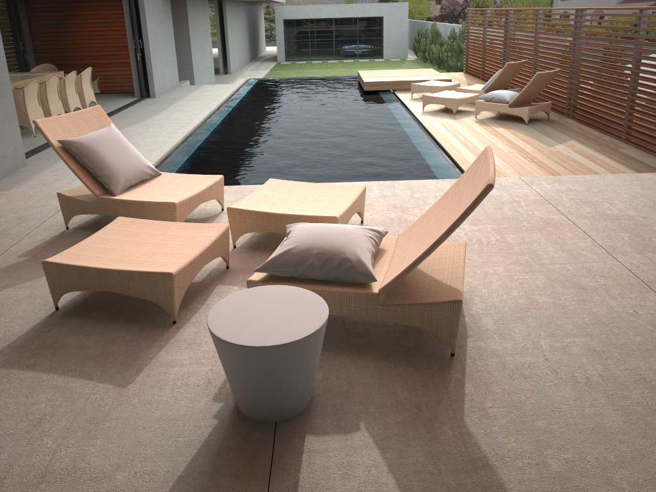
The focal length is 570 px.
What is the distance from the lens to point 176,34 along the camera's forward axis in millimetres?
16285

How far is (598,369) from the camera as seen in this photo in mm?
2524

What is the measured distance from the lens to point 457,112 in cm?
1008

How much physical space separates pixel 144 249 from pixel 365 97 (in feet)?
31.6

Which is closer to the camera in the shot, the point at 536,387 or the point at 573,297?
the point at 536,387

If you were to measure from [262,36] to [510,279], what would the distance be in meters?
35.8

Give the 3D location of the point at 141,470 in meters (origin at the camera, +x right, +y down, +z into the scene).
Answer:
(-0.65, 0.78, 2.07)

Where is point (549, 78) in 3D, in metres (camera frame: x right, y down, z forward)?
(3.54, -2.66, 8.87)

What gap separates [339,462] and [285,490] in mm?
217

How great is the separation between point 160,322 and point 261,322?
1016 millimetres

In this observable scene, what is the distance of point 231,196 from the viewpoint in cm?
493

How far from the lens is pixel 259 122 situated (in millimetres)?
9780

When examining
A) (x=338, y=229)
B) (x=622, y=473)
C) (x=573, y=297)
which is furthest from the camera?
(x=573, y=297)

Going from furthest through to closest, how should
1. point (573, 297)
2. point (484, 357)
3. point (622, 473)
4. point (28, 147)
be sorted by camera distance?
1. point (28, 147)
2. point (573, 297)
3. point (484, 357)
4. point (622, 473)

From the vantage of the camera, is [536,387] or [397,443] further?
[536,387]

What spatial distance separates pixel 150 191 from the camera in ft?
13.8

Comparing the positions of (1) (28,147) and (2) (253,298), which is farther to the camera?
(1) (28,147)

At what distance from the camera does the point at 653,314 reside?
2.93m

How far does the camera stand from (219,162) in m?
7.27

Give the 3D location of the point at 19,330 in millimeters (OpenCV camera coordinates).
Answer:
(-1583, 429, 2966)

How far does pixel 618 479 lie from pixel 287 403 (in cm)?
117

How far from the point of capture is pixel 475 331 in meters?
2.83

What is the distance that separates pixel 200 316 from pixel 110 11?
53.1 ft
